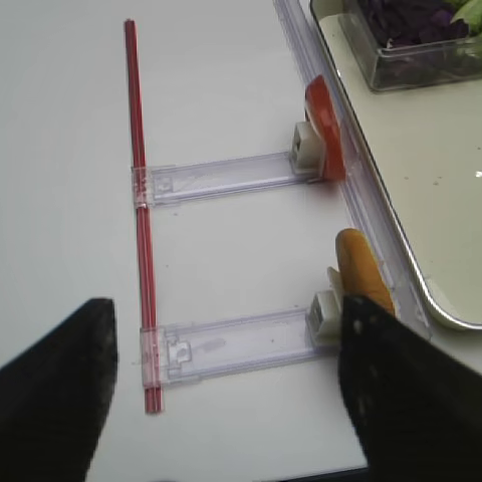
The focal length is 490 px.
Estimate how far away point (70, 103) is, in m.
0.462
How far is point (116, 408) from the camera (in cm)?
31.3
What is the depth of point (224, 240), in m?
0.376
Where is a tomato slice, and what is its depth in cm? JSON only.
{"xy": [320, 112], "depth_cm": 36.1}
